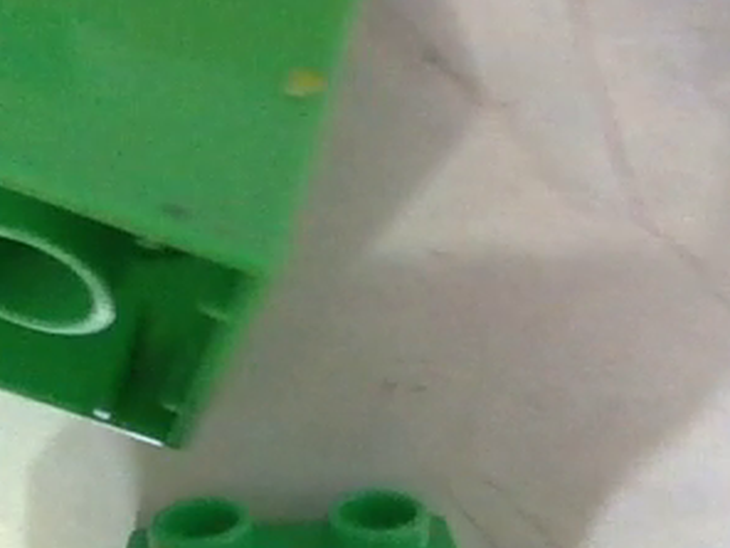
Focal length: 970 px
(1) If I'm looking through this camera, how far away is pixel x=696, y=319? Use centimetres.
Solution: 10 cm
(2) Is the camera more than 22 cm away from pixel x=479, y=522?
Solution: No
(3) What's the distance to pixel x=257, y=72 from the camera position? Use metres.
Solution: 0.06 m
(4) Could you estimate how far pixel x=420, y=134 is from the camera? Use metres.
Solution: 0.09 m
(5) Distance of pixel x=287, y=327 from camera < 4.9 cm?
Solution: No
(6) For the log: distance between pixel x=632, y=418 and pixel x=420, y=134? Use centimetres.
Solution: 4 cm
